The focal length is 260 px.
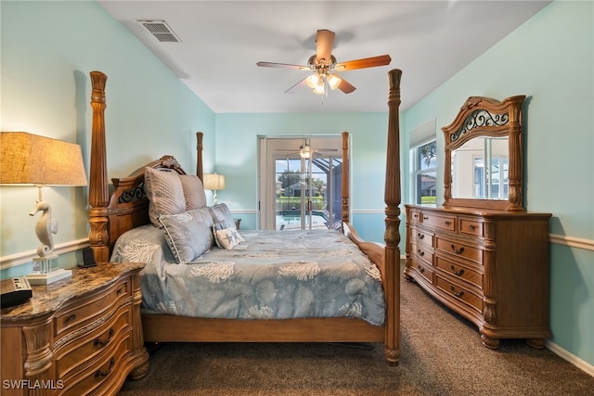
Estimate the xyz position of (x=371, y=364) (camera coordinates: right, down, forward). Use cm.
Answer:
(53, 118, 183)

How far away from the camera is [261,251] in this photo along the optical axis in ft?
7.68

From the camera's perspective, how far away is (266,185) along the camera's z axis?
4.97 m

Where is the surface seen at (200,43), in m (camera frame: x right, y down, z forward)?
(-0.91, -1.47, 2.45)

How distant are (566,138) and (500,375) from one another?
5.74 feet

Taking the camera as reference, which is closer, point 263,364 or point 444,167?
point 263,364

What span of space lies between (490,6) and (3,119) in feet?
10.6

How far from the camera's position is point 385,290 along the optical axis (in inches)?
70.3

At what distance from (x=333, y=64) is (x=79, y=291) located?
240cm

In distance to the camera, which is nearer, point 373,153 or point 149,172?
point 149,172

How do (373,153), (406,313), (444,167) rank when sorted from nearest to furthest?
(406,313) → (444,167) → (373,153)

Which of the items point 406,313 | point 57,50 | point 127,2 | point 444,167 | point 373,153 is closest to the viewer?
point 57,50

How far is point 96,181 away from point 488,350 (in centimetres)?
313

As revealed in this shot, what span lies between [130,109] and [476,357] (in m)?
3.46

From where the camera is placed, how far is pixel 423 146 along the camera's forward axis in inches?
163

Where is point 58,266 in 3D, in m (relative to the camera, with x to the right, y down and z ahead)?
(-1.52, 0.44, 1.64)

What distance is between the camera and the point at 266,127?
4.71 m

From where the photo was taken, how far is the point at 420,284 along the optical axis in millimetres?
3125

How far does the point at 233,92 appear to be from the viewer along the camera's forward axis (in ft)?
12.1

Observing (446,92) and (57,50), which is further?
(446,92)

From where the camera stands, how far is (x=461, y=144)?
302 centimetres

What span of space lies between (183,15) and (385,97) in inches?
115

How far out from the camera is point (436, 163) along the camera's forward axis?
12.1 ft
